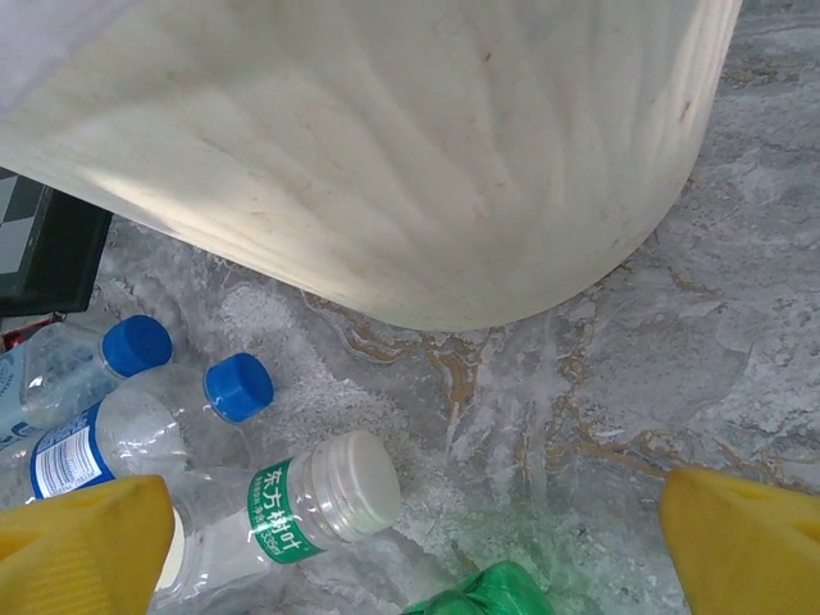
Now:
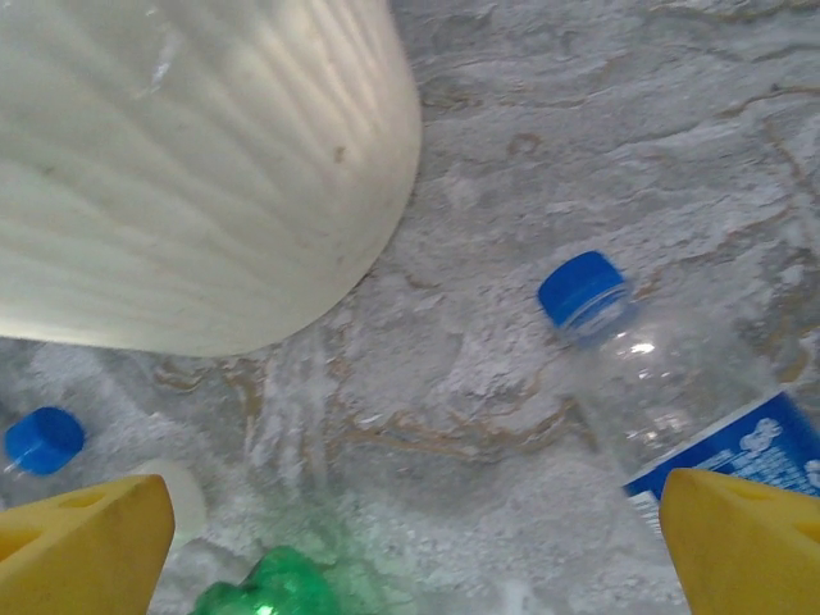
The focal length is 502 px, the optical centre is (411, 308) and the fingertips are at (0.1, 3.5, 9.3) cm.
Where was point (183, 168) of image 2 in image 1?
[586, 87]
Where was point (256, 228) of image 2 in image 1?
[586, 186]
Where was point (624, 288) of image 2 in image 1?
out of view
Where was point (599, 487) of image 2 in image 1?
out of view
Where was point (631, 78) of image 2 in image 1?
out of view
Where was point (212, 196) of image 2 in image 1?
[583, 133]
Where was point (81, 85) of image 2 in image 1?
out of view
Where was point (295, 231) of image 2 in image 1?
[608, 197]
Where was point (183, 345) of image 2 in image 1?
[418, 312]
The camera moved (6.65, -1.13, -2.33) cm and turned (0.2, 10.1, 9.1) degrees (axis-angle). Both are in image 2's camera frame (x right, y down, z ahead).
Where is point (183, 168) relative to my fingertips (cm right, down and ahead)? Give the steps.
In image 1: (586, 87)
Lens distortion: small
Without the rotation = (586, 87) rotated by (-0.2, -10.1, -9.1) degrees = (457, 80)
Shift in x = 457 - 183 = 274 px
Pixels from centre = 457 - 411 = 46 px
Depth = (focal length · move right - pixels from centre · move ahead) / shift = (502 · 6.65 - 46 · (-2.33)) / 274 = (3338.3 - (-107.18)) / 274 = 3445.48 / 274 = 12.6 cm
Right of the camera = (x - centre x) · depth / focal length = (183 - 411) · 12.6 / 502 = -5.7 cm
Down from the camera = (y - centre y) · depth / focal length = (168 - 308) · 12.6 / 502 = -3.5 cm
From the fingertips = (right, down, depth) - fingertips = (-5.7, -3.5, 12.6) - (0.1, 3.5, 9.3) = (-5.8, -7.0, 3.3) cm
Would the fingertips close on that exact spot? no
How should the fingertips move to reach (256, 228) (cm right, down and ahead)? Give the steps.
In image 1: (586, 186)
Lens distortion: small
Without the rotation = (586, 186) rotated by (-0.2, -10.1, -9.1) degrees = (472, 175)
Shift in x = 472 - 256 = 216 px
Pixels from centre = 472 - 411 = 61 px
Depth = (focal length · move right - pixels from centre · move ahead) / shift = (502 · 6.65 - 61 · (-2.33)) / 216 = (3338.3 - (-142.13)) / 216 = 3480.43 / 216 = 16.1 cm
Right of the camera = (x - centre x) · depth / focal length = (256 - 411) · 16.1 / 502 = -5.0 cm
Down from the camera = (y - centre y) · depth / focal length = (228 - 308) · 16.1 / 502 = -2.6 cm
From the fingertips = (right, down, depth) - fingertips = (-5.0, -2.6, 16.1) - (0.1, 3.5, 9.3) = (-5.1, -6.1, 6.8) cm
Would the fingertips close on that exact spot? no
